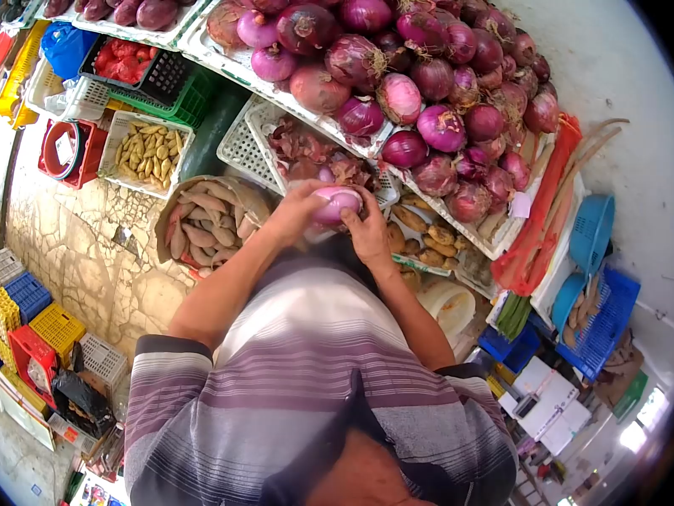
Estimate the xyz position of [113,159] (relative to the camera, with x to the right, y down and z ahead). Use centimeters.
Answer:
(-114.0, -47.5, 88.6)

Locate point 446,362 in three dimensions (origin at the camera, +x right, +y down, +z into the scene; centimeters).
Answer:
(20.3, 19.7, 41.0)

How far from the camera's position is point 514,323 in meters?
1.367

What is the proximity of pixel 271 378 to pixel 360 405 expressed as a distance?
0.083 m

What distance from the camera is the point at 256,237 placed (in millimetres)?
424

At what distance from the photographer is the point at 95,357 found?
1093mm

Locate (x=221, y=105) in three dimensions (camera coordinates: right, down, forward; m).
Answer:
(-0.485, -0.635, 0.895)

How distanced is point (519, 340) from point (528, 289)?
4.606 feet

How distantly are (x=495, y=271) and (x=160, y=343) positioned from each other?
908 mm

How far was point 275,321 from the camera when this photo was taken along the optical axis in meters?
0.302

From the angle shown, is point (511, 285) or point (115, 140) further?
point (115, 140)

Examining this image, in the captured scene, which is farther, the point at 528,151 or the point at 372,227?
the point at 528,151

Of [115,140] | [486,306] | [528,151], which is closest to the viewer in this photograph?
[528,151]

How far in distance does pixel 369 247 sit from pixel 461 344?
1.957m

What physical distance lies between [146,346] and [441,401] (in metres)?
0.351

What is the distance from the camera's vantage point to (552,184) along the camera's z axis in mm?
608

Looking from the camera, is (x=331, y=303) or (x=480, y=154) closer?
(x=331, y=303)

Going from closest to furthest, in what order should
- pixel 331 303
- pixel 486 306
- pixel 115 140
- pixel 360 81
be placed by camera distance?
pixel 331 303 → pixel 360 81 → pixel 115 140 → pixel 486 306

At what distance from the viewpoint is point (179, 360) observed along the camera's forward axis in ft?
0.836

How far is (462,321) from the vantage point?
1462 mm

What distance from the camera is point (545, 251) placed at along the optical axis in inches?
27.02

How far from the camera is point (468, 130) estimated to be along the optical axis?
0.428m

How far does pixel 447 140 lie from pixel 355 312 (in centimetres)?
32.1
